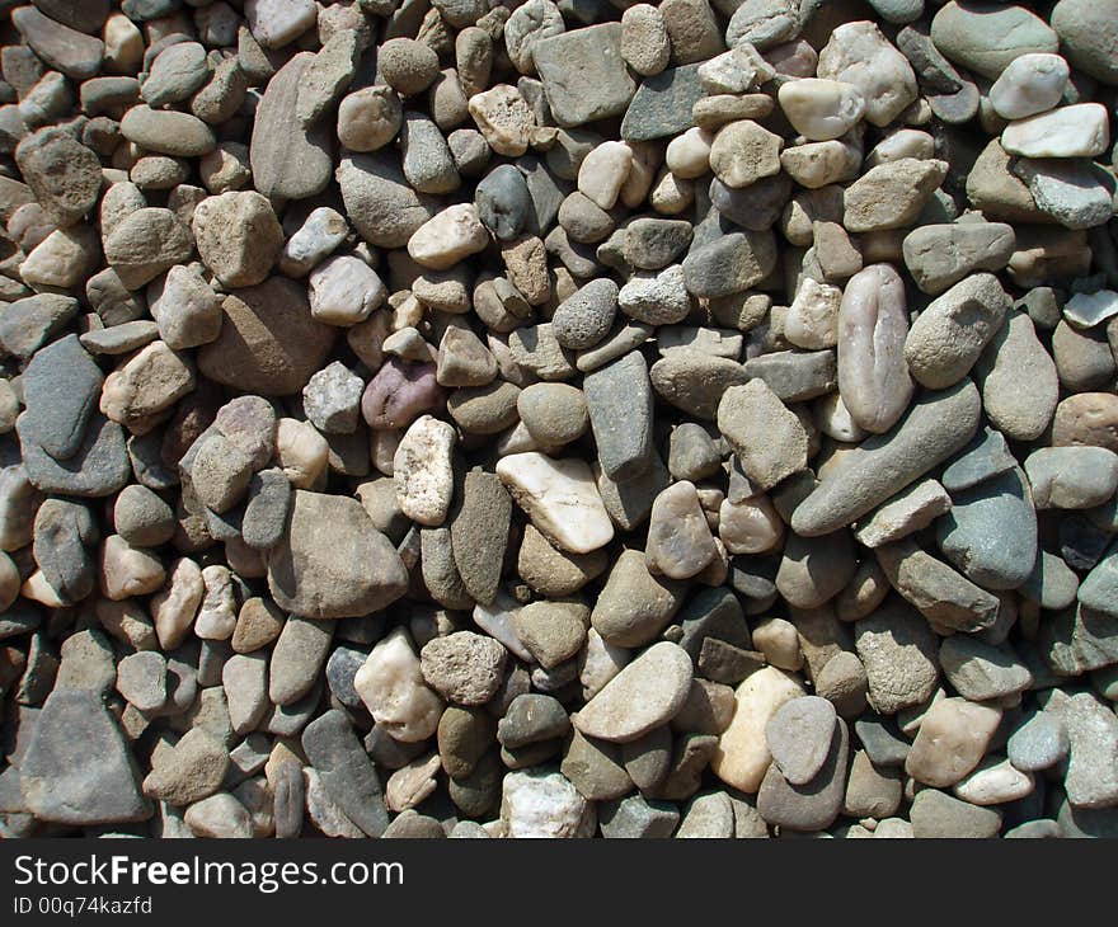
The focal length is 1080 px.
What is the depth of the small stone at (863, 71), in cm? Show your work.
Opposite edges: (831, 34), (911, 105)
Actual size ≈ 3.1 cm
Size in pixels = sqrt((911 - 831)^2 + (105 - 34)^2) = 107 px
Distance = focal length * actual size / size in pixels = 1080 * 3.1 / 107 = 31.3 cm
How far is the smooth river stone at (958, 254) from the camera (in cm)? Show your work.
Opposite edges: (907, 271), (1013, 228)
Actual size ≈ 3.2 cm
Size in pixels = sqrt((1013 - 907)^2 + (271 - 228)^2) = 114 px
Distance = focal length * actual size / size in pixels = 1080 * 3.2 / 114 = 30.3 cm
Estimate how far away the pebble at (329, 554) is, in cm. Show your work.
Opposite edges: (266, 570), (407, 570)
Actual size ≈ 4.5 cm
Size in pixels = 407 - 266 = 141 px
Distance = focal length * actual size / size in pixels = 1080 * 4.5 / 141 = 34.5 cm
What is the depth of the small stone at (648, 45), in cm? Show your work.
Opposite edges: (645, 4), (645, 77)
Actual size ≈ 2.2 cm
Size in pixels = 77 - 4 = 73 px
Distance = focal length * actual size / size in pixels = 1080 * 2.2 / 73 = 32.5 cm
